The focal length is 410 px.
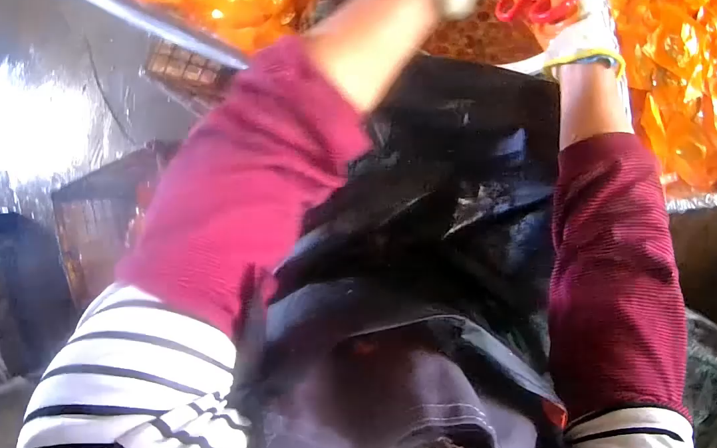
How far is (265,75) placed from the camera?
22.8cm

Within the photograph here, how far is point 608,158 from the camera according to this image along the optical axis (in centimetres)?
25.4

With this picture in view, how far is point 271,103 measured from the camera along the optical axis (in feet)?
0.773

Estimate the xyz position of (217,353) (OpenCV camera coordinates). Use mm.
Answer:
(-66, 64, 182)

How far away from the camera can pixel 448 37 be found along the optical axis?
64.2 cm

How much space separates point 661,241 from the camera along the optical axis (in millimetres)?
232

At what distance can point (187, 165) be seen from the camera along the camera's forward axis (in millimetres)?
225

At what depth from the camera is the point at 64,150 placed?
1.103 m

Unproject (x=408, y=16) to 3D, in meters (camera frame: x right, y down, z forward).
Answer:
(0.033, -0.133, 0.239)

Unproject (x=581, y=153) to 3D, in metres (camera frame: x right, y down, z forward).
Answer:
(0.167, -0.047, 0.271)

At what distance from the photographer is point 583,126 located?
0.286 meters

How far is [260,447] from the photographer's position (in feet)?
0.536
